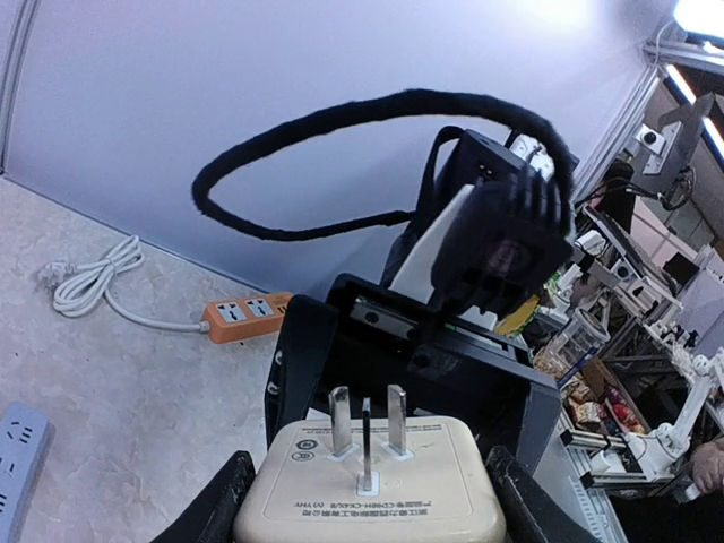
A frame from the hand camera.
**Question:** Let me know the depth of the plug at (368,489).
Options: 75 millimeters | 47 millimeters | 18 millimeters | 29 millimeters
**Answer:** 75 millimeters

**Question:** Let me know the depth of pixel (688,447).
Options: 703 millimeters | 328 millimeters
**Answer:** 703 millimeters

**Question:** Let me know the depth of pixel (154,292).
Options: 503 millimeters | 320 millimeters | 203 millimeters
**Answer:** 503 millimeters

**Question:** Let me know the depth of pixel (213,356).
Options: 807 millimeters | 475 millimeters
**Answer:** 475 millimeters

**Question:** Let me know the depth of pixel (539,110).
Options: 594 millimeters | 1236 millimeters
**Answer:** 594 millimeters

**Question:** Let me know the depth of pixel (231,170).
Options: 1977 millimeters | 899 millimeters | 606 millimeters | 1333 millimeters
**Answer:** 606 millimeters

